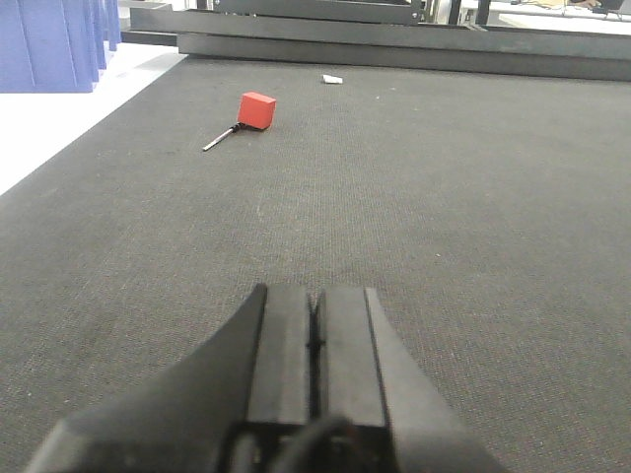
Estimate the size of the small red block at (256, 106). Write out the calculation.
Real span ≈ 4.0 cm
Endpoints: (252, 126), (260, 94)
Span in pixels = sqrt((260 - 252)^2 + (126 - 94)^2) = 33 px
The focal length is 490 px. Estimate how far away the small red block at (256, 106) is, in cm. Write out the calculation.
Depth = focal length * real span / span in pixels = 490 * 4.0 / 33 = 59.4 cm
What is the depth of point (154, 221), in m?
0.402
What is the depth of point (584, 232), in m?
0.422
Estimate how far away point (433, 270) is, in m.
0.356
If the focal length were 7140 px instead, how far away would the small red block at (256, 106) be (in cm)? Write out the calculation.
Depth = focal length * real span / span in pixels = 7140 * 4.0 / 33 = 865.5 cm
